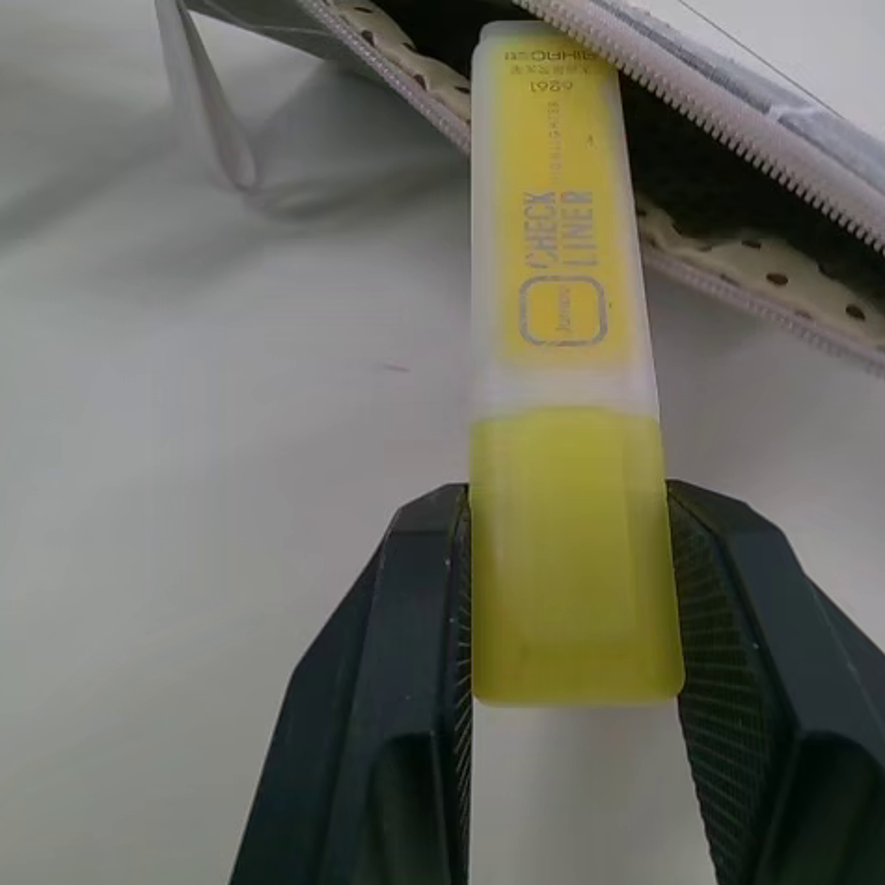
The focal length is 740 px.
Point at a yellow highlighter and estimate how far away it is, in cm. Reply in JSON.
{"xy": [574, 600], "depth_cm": 8.4}
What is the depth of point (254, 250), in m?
0.187
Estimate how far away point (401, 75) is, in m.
0.140
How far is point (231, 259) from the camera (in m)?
0.184
